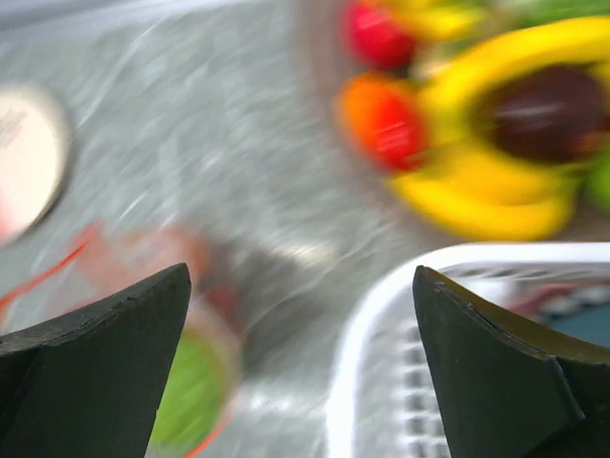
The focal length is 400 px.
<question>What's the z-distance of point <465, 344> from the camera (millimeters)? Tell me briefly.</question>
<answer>The distance between the lens and point <465, 344> is 98 mm.</answer>
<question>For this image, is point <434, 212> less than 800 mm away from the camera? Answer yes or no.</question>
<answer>yes</answer>
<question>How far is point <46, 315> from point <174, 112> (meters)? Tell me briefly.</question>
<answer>The actual distance between point <46, 315> and point <174, 112> is close to 0.30 m.</answer>
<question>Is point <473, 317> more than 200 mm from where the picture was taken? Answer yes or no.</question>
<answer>no</answer>
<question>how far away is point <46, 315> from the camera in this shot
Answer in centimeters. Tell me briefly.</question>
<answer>Point <46, 315> sits 50 cm from the camera.</answer>
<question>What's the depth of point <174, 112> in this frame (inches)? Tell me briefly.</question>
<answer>Relative to the camera, point <174, 112> sits at a depth of 19 in.</answer>
